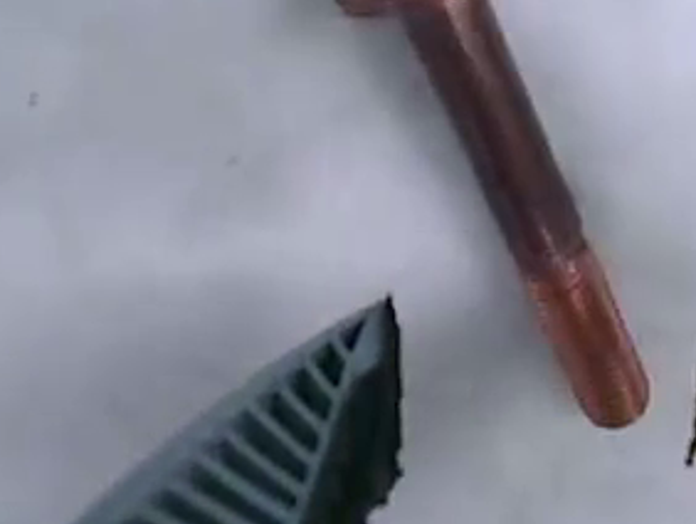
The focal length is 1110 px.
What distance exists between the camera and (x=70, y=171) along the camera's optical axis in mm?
141

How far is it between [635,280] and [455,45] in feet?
0.141

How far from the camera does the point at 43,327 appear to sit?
0.494ft

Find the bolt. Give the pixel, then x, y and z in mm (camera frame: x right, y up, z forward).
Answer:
(487, 139), at (16, 14, 125)

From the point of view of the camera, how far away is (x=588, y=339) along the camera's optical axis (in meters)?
0.138

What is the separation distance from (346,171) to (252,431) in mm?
41

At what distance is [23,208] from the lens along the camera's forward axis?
144 millimetres

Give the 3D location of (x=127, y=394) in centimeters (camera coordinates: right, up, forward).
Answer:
(-2.9, -1.7, 15.4)

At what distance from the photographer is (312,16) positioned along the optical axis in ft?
0.428

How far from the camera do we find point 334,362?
11.8 centimetres

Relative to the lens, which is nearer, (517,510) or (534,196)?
(534,196)

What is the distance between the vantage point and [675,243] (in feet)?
0.457

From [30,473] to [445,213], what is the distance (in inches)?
2.65

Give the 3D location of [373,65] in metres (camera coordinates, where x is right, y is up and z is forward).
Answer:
(0.003, 0.023, 0.132)

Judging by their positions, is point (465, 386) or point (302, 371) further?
point (465, 386)

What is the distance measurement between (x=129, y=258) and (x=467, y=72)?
5.1 cm

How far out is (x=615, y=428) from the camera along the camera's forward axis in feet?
0.476
